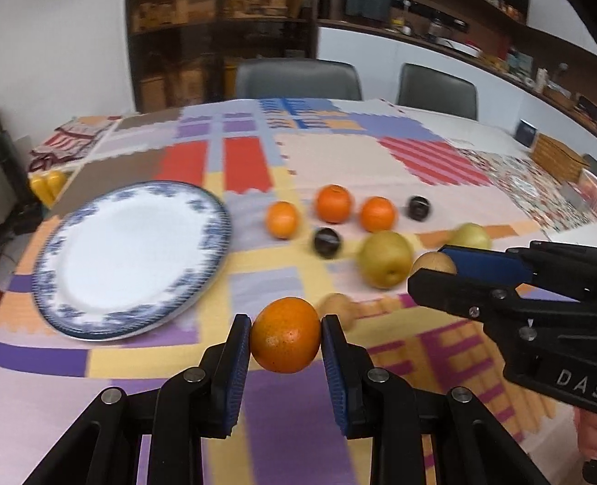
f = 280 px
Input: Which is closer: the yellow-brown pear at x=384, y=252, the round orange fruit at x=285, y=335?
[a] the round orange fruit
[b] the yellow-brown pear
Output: [a]
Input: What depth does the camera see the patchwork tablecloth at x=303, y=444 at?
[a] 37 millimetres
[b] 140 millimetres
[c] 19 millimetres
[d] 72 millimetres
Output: [b]
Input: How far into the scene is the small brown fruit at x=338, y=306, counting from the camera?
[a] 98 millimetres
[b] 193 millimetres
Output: [b]
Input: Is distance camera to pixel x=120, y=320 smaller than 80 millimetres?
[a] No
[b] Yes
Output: [a]
